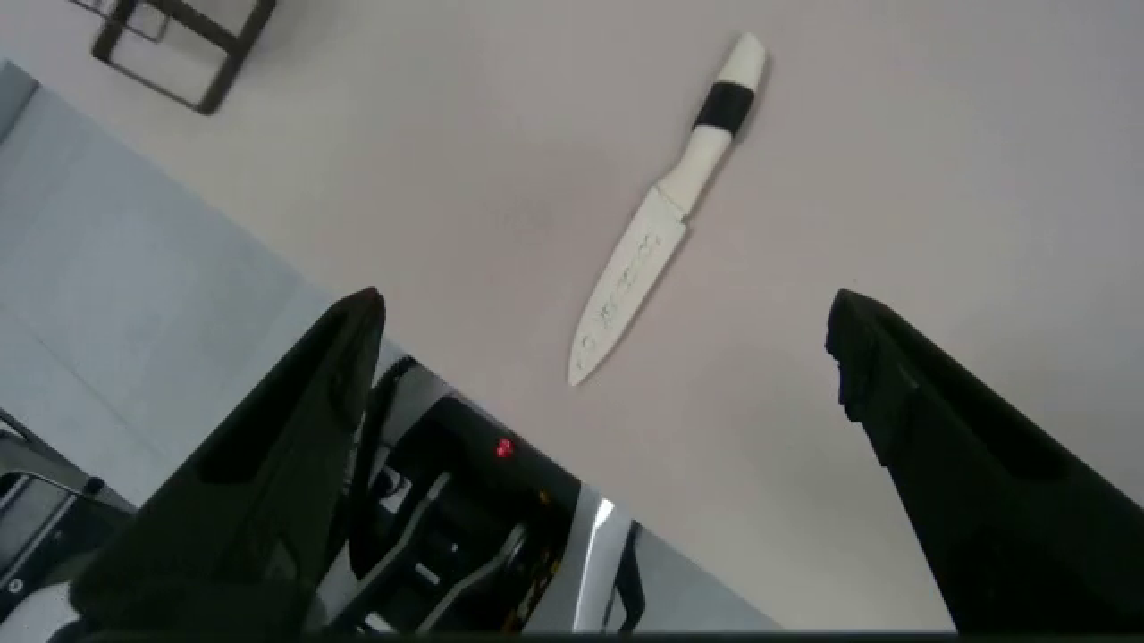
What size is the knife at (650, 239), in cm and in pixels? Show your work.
Physical span ≈ 19.8 cm
Endpoints: (570, 381), (760, 47)
Span in the image = √((760 - 570)² + (381 - 47)²) = 384 px
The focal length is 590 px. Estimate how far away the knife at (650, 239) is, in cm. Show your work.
Depth = focal length · physical span / span in the image = 590 · 19.8 / 384 = 30.4 cm
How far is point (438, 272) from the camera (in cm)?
33.0
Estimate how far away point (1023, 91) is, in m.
0.279
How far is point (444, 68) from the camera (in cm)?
34.6
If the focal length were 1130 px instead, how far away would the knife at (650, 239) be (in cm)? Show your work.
Depth = focal length · physical span / span in the image = 1130 · 19.8 / 384 = 58.3 cm
